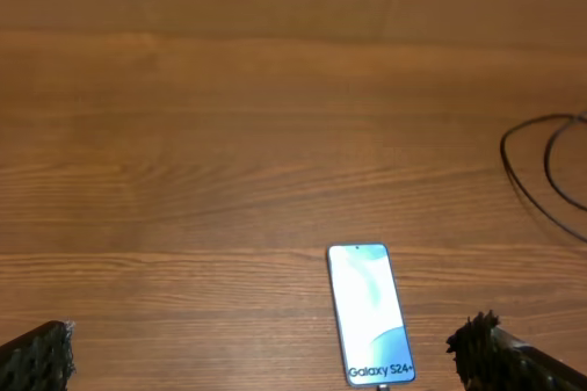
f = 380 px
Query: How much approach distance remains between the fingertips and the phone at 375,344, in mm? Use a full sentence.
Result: Projected onto the approach axis, the distance from the fingertips to the phone at 375,344 comes to 239 mm.
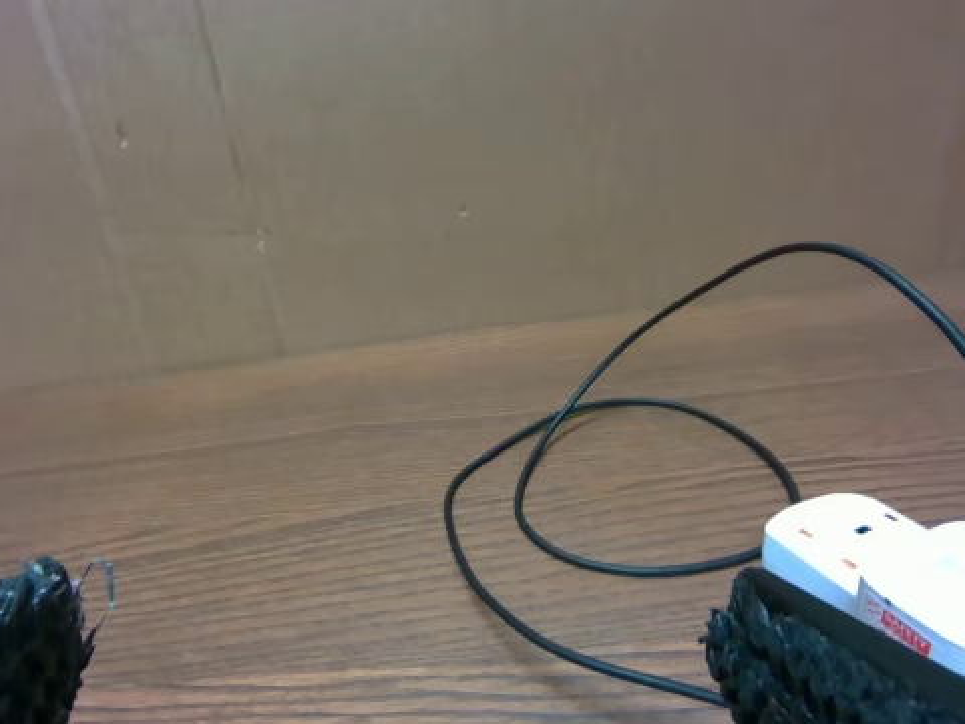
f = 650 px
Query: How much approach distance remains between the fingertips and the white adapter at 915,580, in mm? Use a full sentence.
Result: Projected onto the approach axis, the distance from the fingertips to the white adapter at 915,580 comes to 116 mm.
